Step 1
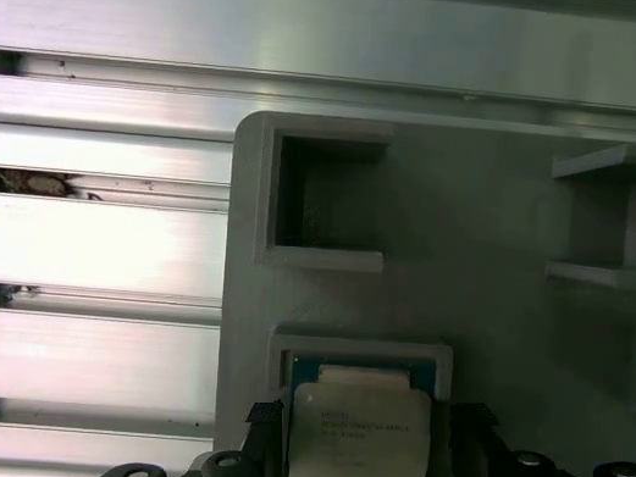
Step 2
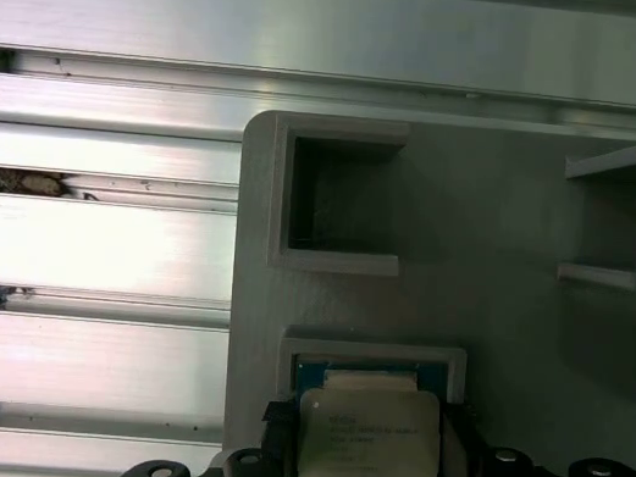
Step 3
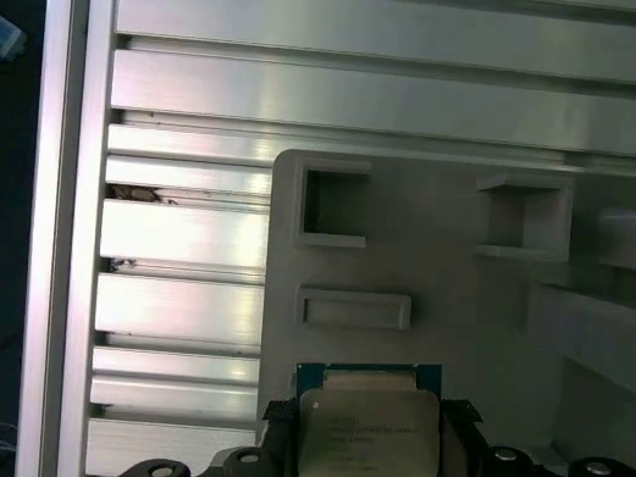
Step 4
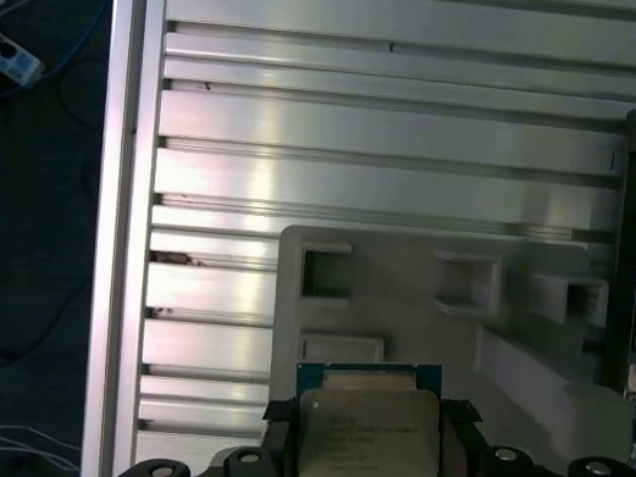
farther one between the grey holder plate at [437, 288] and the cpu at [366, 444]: grey holder plate
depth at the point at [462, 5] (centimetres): 33
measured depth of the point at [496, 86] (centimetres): 33
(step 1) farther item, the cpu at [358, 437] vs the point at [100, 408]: point at [100, 408]
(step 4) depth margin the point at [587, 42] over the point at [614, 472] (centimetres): 23
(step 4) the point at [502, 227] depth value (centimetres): 34
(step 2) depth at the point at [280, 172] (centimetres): 12
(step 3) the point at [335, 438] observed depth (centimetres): 14
